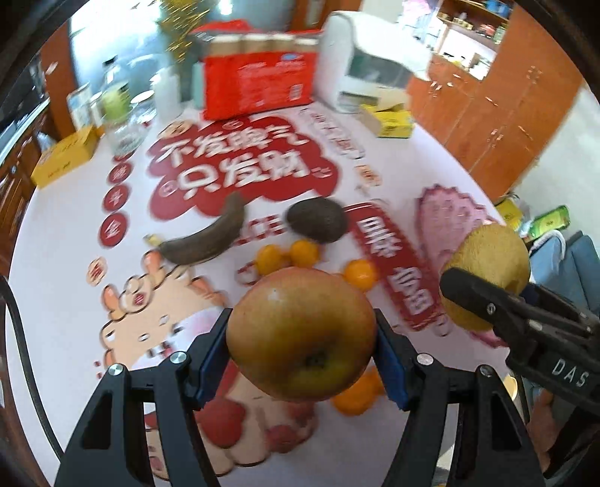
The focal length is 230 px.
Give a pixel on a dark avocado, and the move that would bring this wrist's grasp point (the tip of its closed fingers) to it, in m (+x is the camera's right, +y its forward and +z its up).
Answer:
(317, 221), offset (0.022, 0.137, 0.073)

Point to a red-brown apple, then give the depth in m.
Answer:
(300, 333), 0.073 m

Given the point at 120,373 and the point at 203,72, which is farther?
the point at 203,72

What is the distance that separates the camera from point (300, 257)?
0.26 metres

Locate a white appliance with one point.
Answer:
(368,60)

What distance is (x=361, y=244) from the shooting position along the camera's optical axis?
31.2 centimetres

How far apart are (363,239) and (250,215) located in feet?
0.52

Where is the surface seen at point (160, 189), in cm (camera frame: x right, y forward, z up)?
(-21.3, 30.0, 9.9)

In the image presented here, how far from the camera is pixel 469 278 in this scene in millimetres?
96

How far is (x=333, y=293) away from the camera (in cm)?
8.0

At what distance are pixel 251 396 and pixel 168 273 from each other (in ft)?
0.54

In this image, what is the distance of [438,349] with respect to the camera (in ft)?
0.82

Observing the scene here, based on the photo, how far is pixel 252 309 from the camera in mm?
78

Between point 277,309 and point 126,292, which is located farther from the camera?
point 126,292

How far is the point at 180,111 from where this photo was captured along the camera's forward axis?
0.41m

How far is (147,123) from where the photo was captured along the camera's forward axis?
15.30 inches

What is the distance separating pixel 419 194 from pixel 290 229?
285 millimetres

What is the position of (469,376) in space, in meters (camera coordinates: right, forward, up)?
(0.065, 0.060, -0.047)

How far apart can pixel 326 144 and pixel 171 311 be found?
401mm

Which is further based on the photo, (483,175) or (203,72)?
(483,175)

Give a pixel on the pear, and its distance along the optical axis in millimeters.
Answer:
(488, 270), 94 millimeters

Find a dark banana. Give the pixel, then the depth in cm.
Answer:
[210, 236], 24.5 cm
